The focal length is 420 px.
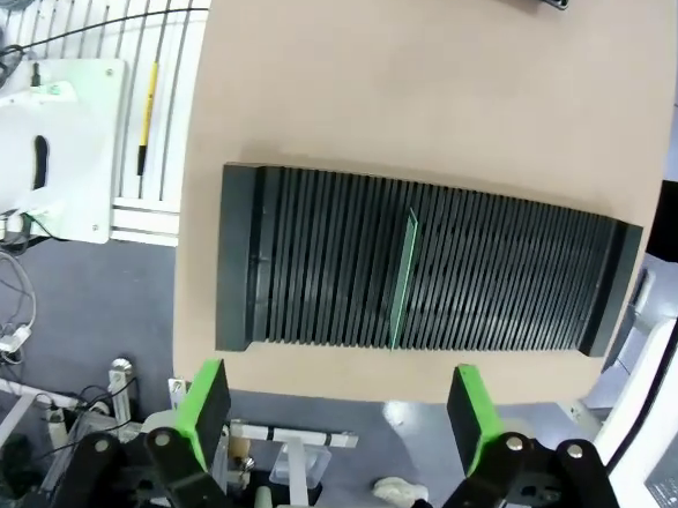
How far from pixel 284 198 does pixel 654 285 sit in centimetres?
203.9

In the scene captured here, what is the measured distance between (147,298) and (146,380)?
34.8cm

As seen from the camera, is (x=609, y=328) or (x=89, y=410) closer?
(x=609, y=328)

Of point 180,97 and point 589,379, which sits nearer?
point 180,97

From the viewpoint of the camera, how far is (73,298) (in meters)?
1.267

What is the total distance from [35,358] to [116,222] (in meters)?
1.309

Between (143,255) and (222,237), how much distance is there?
3.450ft

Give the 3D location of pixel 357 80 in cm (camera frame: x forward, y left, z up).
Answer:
(37.3, -1.8, 16.7)

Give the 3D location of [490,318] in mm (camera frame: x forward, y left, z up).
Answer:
(445, -172, -73)

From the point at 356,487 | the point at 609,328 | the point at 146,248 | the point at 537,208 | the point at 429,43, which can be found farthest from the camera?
the point at 356,487

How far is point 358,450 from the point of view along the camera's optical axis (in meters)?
1.656

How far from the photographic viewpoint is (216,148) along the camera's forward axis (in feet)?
1.229

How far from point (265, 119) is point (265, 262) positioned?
0.137m

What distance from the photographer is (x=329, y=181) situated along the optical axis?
378 mm

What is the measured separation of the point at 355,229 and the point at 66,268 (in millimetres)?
1286

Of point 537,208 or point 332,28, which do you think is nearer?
point 332,28

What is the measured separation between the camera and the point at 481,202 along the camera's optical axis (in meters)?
0.403

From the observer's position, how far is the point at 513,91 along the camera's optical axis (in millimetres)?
393

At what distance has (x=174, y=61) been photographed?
45.9 cm

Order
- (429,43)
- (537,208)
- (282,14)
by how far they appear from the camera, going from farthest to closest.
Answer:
(537,208), (429,43), (282,14)

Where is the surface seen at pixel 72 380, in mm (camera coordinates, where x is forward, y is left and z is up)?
(1360, 1066, -506)

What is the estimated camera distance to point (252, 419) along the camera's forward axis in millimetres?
1524

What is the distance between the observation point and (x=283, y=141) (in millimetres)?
382
